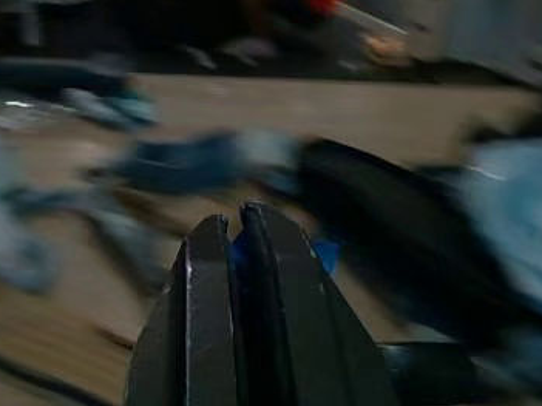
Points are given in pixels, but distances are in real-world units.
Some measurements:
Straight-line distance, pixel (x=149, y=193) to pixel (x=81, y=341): 16 cm.
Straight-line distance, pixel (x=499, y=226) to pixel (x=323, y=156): 13 cm.
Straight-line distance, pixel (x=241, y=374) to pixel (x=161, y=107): 56 cm.
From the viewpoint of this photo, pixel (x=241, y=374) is 7 cm away.
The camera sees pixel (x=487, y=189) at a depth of 40 cm.
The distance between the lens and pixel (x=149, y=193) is 46 cm.
